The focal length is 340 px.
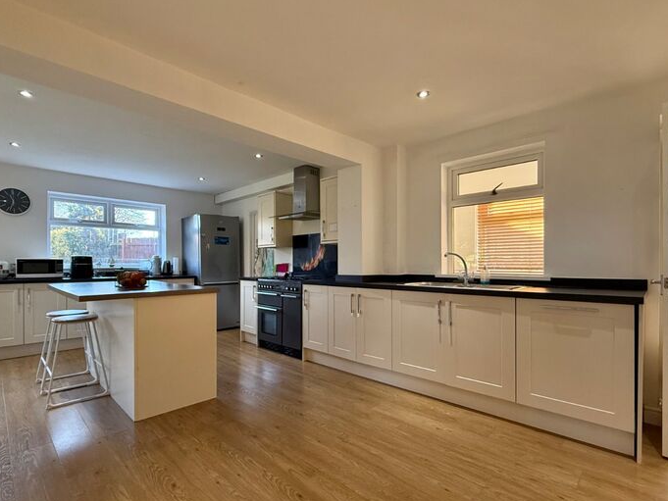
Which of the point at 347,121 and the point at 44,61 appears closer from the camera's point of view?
the point at 44,61

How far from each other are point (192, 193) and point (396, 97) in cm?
479

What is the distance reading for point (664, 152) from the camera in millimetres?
1988

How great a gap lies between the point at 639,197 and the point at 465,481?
7.45ft

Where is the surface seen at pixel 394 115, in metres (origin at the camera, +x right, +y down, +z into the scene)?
(0.54, -1.18, 3.05)

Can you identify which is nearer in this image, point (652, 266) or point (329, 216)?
point (652, 266)

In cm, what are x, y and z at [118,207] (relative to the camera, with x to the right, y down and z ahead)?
(-349, -68, 554)

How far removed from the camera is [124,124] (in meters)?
3.24

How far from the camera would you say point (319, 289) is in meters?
3.68

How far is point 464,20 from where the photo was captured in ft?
6.11

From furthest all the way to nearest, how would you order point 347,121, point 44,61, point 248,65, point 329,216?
point 329,216, point 347,121, point 248,65, point 44,61

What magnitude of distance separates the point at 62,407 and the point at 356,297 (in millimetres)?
2535

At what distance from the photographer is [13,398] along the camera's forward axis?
274 centimetres

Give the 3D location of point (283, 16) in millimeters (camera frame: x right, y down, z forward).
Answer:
(-262, -1222, 1843)

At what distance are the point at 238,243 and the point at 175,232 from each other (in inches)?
45.6

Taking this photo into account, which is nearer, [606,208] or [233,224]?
[606,208]

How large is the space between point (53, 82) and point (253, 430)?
2.45 m

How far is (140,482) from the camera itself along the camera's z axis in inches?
65.3

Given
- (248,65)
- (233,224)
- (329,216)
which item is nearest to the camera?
(248,65)

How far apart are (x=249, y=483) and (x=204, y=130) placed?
250 cm

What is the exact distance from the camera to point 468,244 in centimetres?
344

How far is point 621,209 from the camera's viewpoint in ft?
8.16

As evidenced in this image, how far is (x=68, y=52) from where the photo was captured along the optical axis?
6.22 feet
